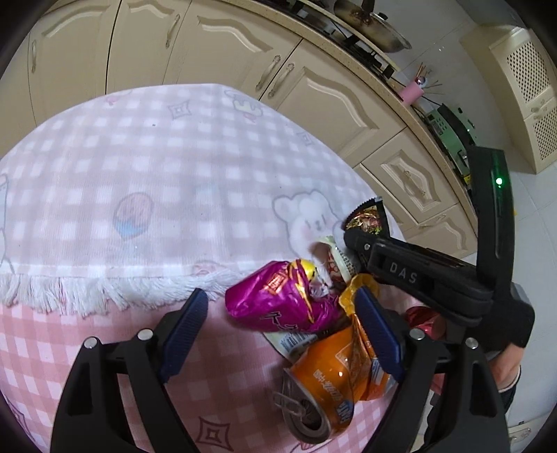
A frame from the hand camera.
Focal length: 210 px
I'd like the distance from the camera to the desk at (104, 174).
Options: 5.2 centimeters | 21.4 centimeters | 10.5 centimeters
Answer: 10.5 centimeters
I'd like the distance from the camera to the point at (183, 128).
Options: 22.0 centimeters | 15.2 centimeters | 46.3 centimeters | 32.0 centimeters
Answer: 15.2 centimeters
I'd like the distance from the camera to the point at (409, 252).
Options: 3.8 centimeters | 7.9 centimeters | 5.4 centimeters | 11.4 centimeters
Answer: 11.4 centimeters
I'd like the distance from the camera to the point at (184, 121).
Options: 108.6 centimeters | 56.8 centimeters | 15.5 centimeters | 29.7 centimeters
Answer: 15.5 centimeters
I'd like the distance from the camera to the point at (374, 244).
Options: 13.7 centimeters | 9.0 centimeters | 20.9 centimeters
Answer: 13.7 centimeters
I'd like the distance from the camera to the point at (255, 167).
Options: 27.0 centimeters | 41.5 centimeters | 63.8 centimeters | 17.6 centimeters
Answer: 17.6 centimeters
